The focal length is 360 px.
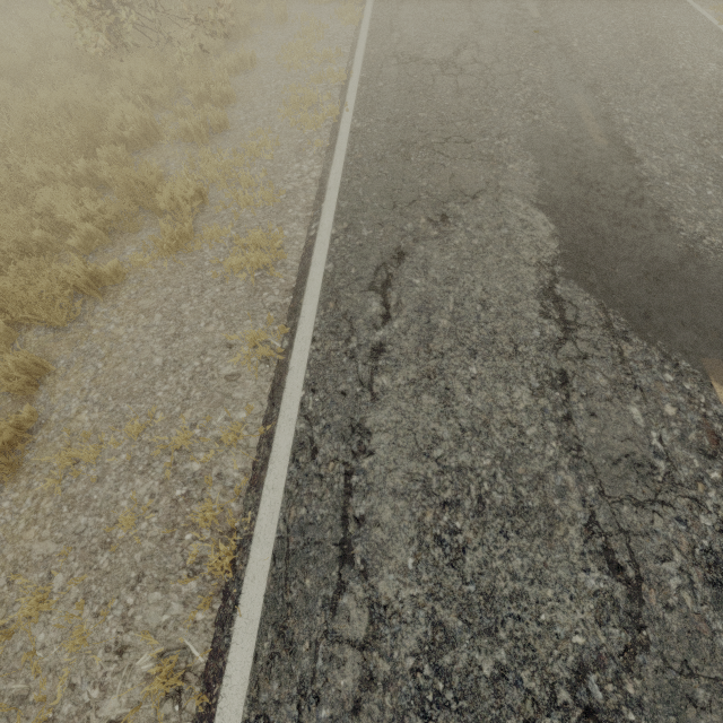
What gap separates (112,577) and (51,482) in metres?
0.96

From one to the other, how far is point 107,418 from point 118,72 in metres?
7.43

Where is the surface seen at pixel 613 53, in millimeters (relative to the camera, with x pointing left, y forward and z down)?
(-4564, 6535, -5565)

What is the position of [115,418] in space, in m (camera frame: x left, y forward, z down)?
(2.29, 3.37, 0.53)

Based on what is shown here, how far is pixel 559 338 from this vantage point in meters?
3.33

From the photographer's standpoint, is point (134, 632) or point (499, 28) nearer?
point (134, 632)

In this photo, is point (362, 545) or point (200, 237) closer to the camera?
point (362, 545)

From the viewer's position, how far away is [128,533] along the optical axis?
112 inches

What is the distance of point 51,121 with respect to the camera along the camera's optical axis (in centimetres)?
589

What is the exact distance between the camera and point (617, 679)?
6.83 ft

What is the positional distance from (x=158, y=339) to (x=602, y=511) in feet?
14.0

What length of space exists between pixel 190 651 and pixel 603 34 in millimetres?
11126

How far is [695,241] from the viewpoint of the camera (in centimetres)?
392

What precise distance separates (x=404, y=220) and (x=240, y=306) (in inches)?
86.7

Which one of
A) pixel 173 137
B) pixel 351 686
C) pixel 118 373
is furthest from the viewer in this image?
pixel 173 137

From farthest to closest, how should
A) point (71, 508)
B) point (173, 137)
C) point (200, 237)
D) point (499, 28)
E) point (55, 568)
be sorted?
point (499, 28), point (173, 137), point (200, 237), point (71, 508), point (55, 568)

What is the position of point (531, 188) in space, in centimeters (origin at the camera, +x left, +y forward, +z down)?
(-213, 453, -217)

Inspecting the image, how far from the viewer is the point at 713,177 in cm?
452

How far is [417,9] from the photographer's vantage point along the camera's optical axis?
8273mm

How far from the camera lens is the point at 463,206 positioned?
4.43 metres

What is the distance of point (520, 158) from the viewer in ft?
16.0

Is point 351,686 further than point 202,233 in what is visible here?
No

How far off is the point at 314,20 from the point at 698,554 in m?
12.0
